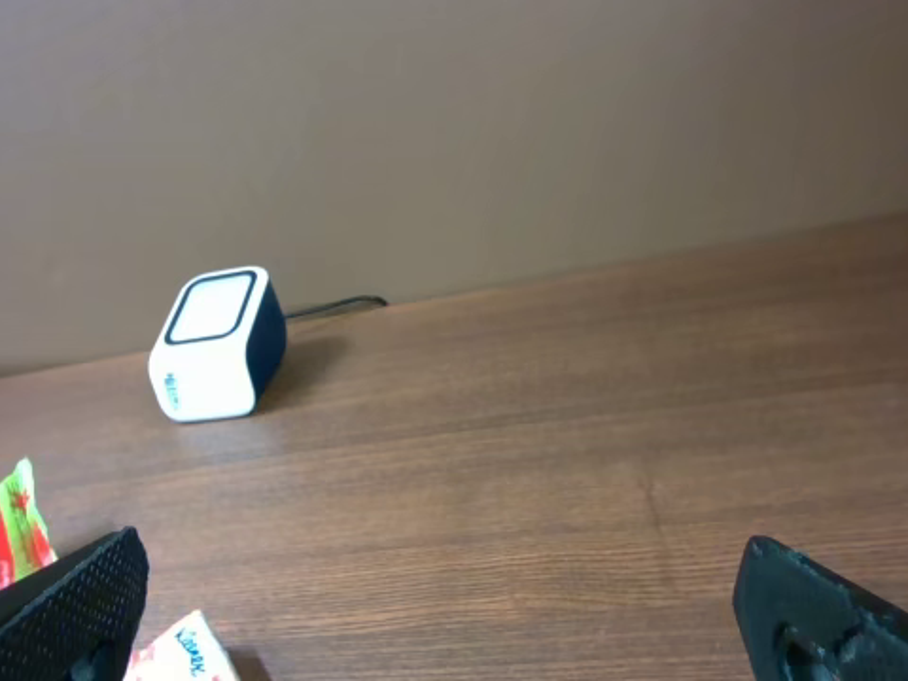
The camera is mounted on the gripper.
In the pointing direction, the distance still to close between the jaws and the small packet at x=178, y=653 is 11cm.
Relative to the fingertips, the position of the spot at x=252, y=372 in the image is higher.
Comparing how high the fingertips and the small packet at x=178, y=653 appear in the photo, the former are higher.
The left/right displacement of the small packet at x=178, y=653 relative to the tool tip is 12cm left.
